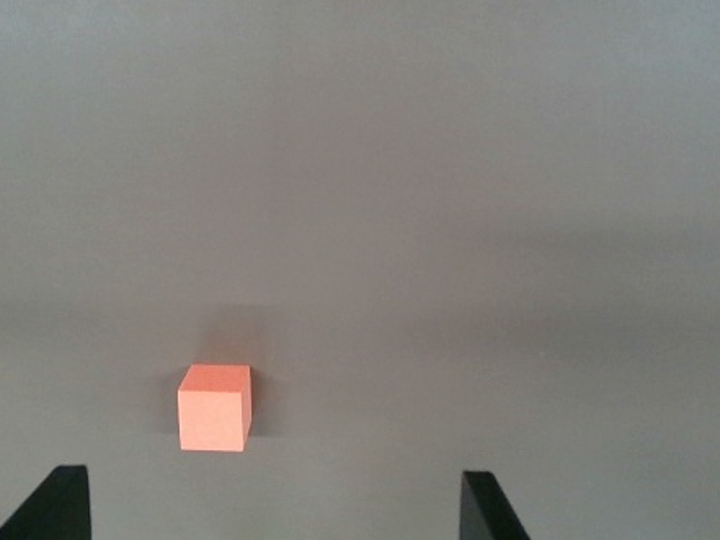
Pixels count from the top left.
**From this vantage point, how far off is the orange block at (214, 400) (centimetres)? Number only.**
58.7

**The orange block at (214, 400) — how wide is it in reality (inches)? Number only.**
2.6

